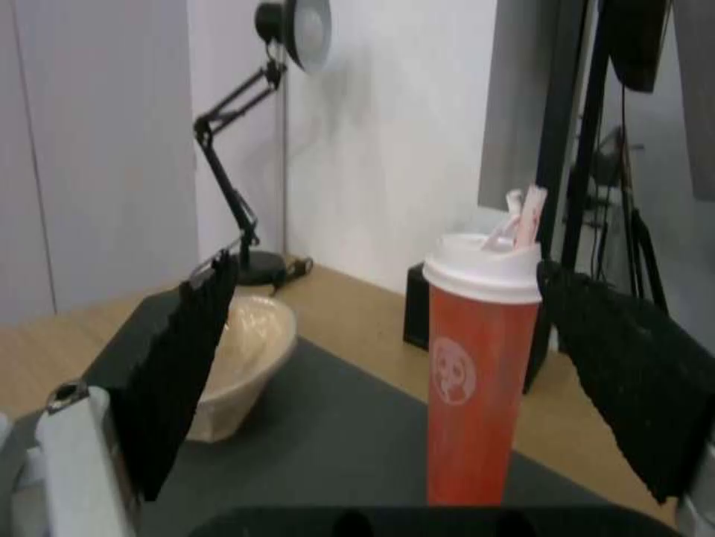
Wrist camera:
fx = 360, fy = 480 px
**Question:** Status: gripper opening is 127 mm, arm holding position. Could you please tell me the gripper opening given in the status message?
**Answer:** The status message gives the gripper opening as 127 mm.

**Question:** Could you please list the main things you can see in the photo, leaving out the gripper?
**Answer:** Red cup with white lid, pale bowl, black desk lamp, dark mat, wooden table

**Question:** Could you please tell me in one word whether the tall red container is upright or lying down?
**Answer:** Upright

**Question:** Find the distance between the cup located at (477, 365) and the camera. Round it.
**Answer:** 25 cm

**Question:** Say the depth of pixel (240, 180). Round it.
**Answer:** 106 cm

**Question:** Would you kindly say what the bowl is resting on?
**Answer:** The bowl is resting on a dark grey mat on the table.

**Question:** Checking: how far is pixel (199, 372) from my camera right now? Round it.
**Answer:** 10 cm

